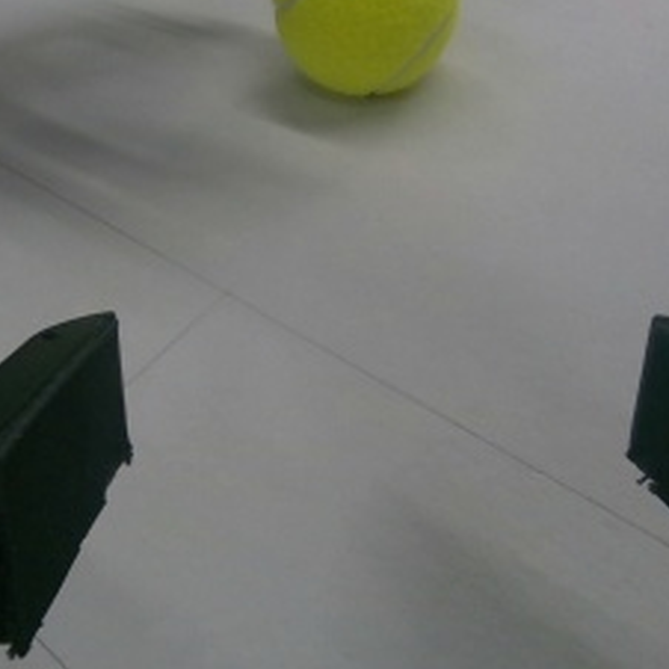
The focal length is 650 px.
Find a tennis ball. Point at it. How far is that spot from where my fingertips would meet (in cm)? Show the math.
Where the fingertips would meet: pixel (369, 353), depth ≈ 11.2 cm
Tennis ball: pixel (365, 13), depth ≈ 20.6 cm
Forward = object depth − fingertip depth = 20.6 − 11.2 = 9.4 cm
Right of the fingertips ≈ 0.6 cm
Down from the fingertips ≈ -10.4 cm
Distance = √(forward² + right² + down²) = √(9.4² + 0.6² + (-10.4)²) = 14.0 cm
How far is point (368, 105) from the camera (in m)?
0.245
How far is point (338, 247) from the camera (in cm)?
19.9
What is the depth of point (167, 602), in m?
0.135
